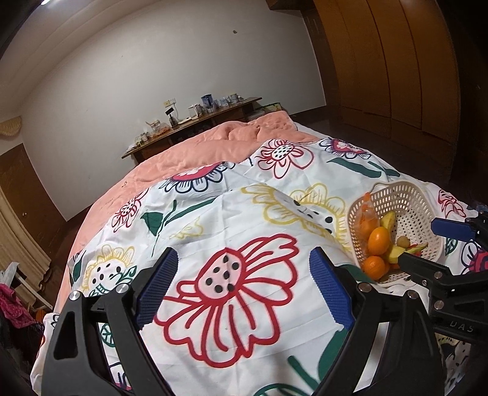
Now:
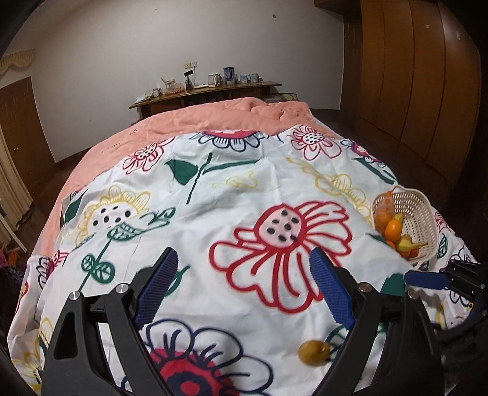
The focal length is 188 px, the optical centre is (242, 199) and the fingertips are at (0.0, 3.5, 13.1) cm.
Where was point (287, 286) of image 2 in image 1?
[216, 341]
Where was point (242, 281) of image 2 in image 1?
[177, 333]
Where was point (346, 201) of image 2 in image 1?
[303, 226]
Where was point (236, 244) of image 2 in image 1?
[177, 298]
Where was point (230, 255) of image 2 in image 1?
[170, 310]
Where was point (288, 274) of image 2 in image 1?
[218, 328]
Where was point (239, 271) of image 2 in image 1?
[175, 325]
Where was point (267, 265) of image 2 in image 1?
[200, 318]
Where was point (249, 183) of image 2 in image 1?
[194, 231]
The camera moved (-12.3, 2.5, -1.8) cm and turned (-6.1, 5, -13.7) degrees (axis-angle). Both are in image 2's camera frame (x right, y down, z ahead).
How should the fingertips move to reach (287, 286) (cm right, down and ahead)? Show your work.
In image 1: (216, 341)
Lens distortion: too large to triangulate
Depth ≈ 18.4 cm
Right of the camera ≈ 4.9 cm
Down from the camera ≈ 9.4 cm
Offset = (right, down, depth) − fingertips = (4.9, 9.4, 18.4) − (0.0, 3.5, 13.1) = (4.9, 5.9, 5.3) cm
Between the fingers? no
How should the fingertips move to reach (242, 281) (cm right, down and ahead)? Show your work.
In image 1: (177, 333)
Lens distortion: too large to triangulate
Depth ≈ 19.1 cm
Right of the camera ≈ 0.1 cm
Down from the camera ≈ 8.9 cm
Offset = (right, down, depth) − fingertips = (0.1, 8.9, 19.1) − (0.0, 3.5, 13.1) = (0.1, 5.4, 6.0) cm
Between the fingers? no
